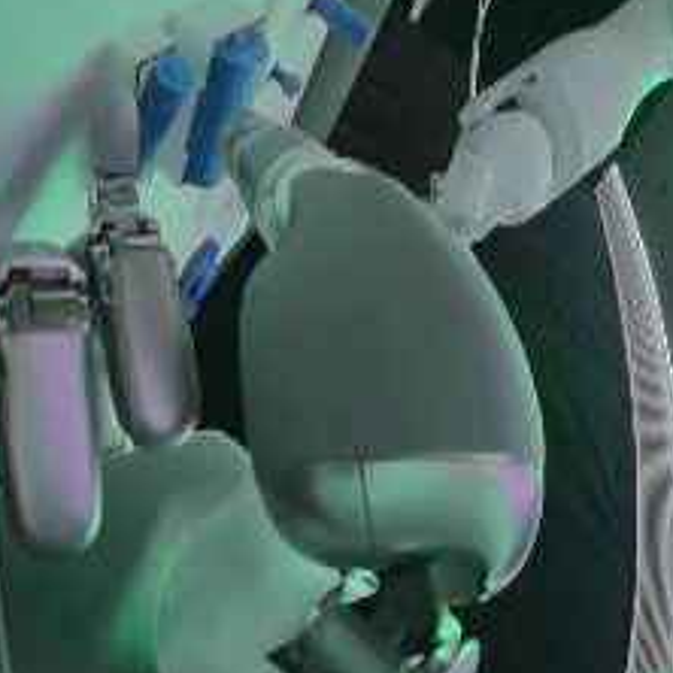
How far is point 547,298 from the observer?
1835 millimetres

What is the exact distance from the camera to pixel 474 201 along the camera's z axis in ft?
1.247

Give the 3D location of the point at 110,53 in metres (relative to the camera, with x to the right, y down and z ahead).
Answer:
(-0.069, -0.071, 0.100)

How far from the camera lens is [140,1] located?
0.098m

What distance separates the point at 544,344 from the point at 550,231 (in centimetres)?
71.5

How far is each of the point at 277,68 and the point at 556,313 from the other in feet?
6.267

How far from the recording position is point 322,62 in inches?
15.28

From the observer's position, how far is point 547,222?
2163mm

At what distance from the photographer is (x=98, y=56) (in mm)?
96

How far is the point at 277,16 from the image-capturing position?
19.9 cm

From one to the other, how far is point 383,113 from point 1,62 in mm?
1851

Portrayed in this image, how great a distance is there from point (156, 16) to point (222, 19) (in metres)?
0.031

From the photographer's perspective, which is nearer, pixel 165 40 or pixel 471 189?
pixel 165 40

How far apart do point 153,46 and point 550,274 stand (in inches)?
84.38

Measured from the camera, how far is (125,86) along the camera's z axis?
117mm

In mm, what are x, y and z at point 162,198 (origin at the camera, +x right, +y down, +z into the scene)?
(-93, -59, 202)

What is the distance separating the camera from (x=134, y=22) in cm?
10.2

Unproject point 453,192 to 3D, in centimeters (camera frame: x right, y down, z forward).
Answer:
(11.6, -10.4, 38.6)

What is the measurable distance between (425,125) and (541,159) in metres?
1.675
